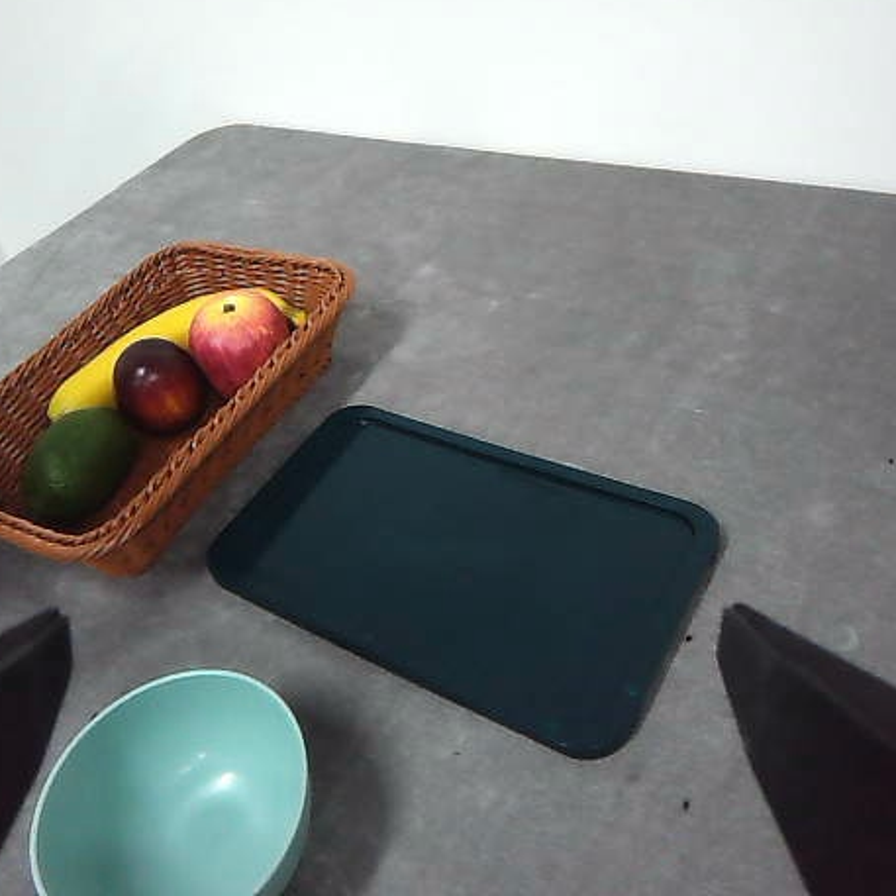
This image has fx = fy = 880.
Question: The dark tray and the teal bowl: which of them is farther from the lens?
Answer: dark tray

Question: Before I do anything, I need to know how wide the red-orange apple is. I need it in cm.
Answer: 6.8

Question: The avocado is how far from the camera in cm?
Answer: 55.6

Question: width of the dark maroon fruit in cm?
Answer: 5.8

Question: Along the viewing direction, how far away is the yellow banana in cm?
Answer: 62.7

